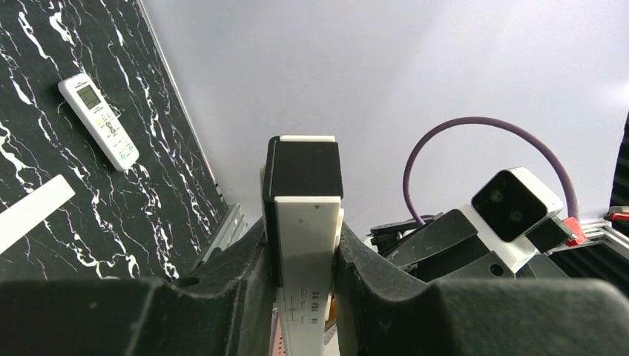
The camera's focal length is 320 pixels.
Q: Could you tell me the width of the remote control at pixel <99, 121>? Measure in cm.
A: 4.5 cm
